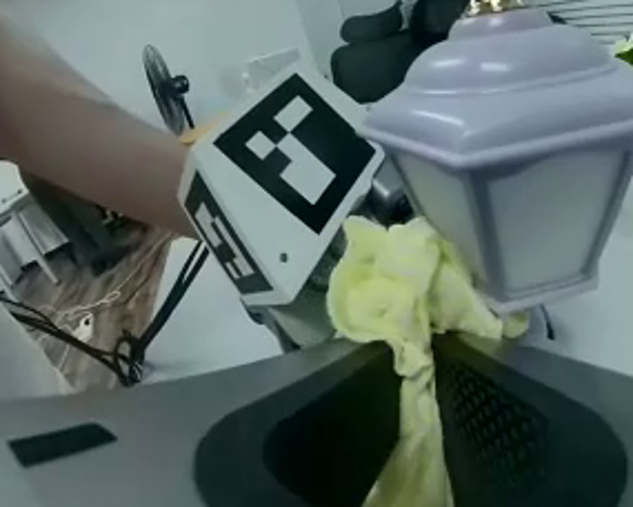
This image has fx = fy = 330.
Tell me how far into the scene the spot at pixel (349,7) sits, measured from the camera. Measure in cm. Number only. 174.0
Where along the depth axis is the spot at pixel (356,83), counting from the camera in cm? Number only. 134.4
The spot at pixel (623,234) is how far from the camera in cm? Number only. 20.0
